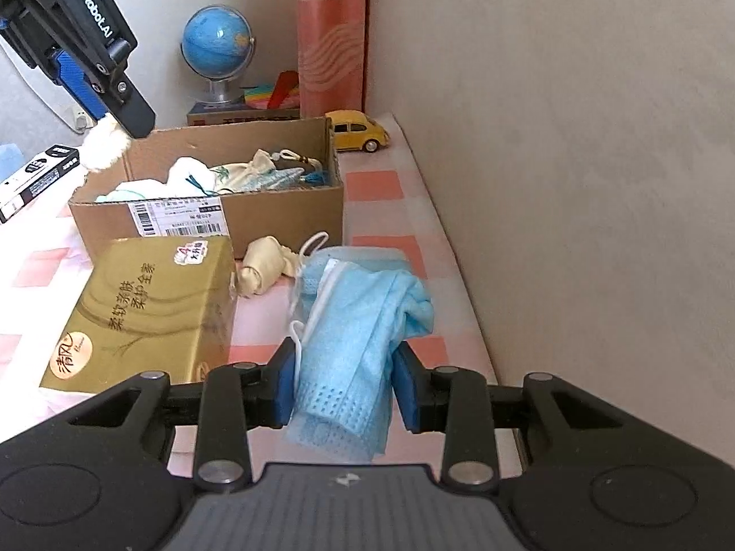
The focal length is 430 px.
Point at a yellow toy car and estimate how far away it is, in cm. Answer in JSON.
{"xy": [356, 132], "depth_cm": 49.6}
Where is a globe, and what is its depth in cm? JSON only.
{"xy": [218, 44], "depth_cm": 101.5}
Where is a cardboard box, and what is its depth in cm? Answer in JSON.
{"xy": [290, 216], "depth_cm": 32.7}
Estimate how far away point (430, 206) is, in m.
0.420
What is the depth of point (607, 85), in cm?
14.8
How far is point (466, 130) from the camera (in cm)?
32.9
